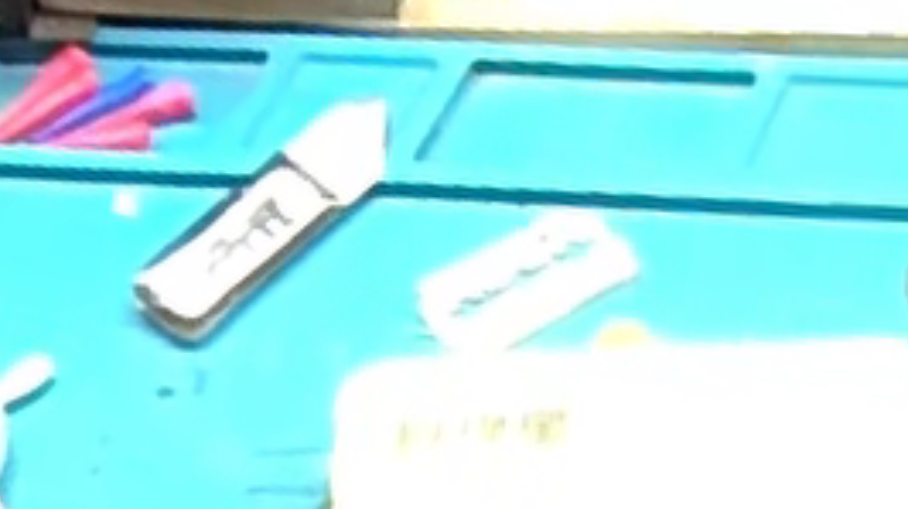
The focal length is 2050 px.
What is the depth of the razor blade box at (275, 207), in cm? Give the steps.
Endpoints: (147, 320), (388, 110)
True span ≈ 6.4 cm
Apparent span = sqrt((388 - 147)^2 + (320 - 110)^2) = 320 px
Depth = focal length * true span / apparent span = 2050 * 6.4 / 320 = 41.0 cm
